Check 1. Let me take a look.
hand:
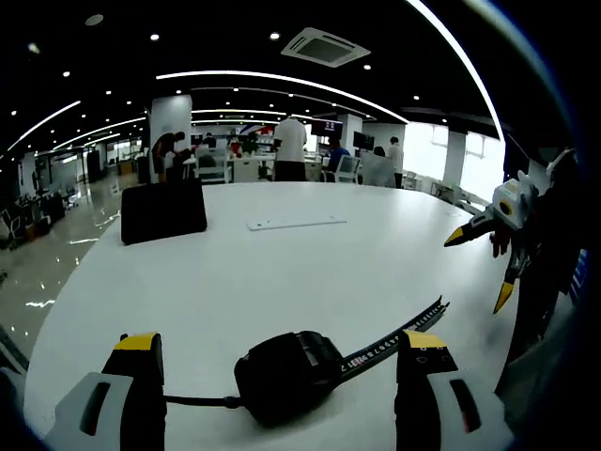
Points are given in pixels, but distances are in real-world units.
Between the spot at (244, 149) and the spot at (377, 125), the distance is 5.2 m.
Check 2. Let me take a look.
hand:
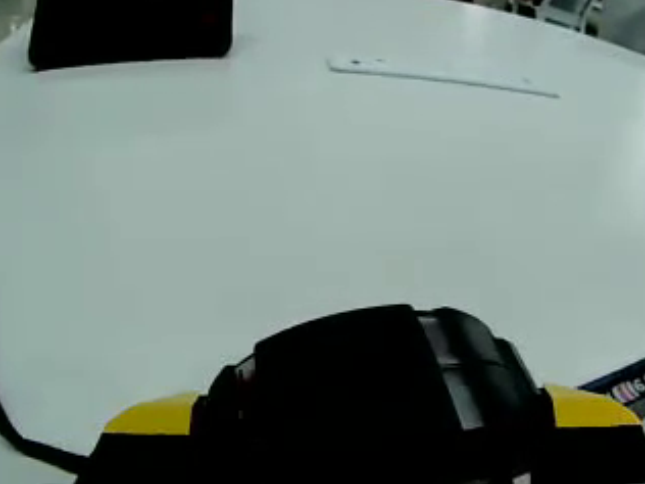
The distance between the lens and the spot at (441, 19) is 0.6 m.
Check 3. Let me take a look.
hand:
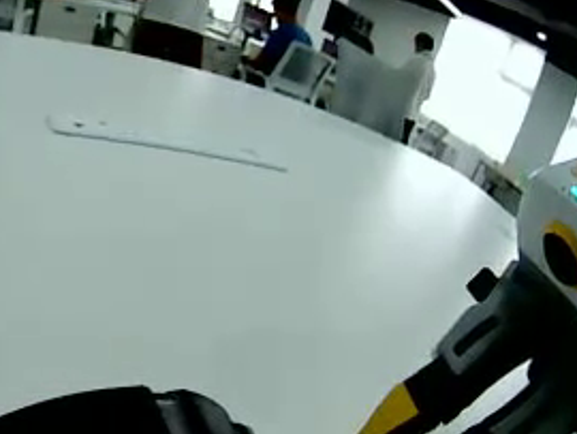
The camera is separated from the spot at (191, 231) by 0.3 m.
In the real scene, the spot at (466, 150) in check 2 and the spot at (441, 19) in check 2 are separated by 0.4 m, point to point.
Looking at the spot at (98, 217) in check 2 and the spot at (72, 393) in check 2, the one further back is the spot at (98, 217) in check 2.
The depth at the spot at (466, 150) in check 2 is 0.3 m.
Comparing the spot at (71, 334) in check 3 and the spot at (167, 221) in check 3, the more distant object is the spot at (167, 221) in check 3.
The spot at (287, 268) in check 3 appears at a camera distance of 0.3 m.
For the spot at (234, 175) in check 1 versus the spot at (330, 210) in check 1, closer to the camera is the spot at (330, 210) in check 1.
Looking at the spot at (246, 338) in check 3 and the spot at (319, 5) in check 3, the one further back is the spot at (319, 5) in check 3.
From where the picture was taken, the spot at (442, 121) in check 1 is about 3.6 m away.
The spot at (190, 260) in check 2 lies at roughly 0.2 m from the camera.
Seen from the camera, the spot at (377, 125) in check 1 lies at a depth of 5.9 m.
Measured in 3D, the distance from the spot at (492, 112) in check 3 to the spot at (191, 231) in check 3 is 5.9 m.
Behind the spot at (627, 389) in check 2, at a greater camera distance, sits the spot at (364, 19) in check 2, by 0.4 m.
